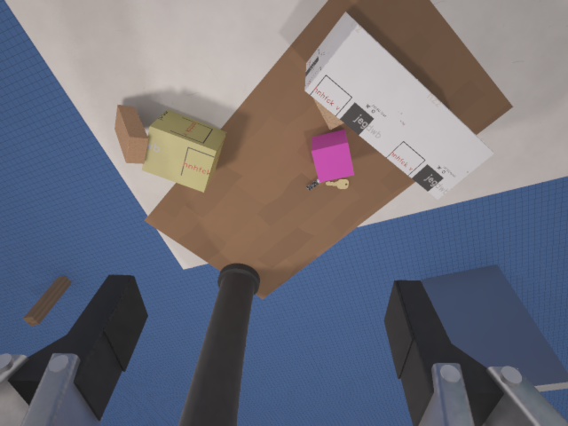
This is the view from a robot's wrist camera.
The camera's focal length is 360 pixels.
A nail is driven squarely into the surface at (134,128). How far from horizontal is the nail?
about 0 deg

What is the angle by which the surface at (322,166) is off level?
about 0 deg

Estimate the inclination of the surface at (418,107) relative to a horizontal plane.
about 0 deg

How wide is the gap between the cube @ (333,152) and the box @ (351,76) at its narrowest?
about 39 millimetres

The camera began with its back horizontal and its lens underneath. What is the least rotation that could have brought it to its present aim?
about 33 deg

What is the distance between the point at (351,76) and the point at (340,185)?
about 267 millimetres

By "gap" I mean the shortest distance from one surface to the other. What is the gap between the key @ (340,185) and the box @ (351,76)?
about 104 millimetres

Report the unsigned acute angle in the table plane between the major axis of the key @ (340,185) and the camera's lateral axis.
about 1 deg

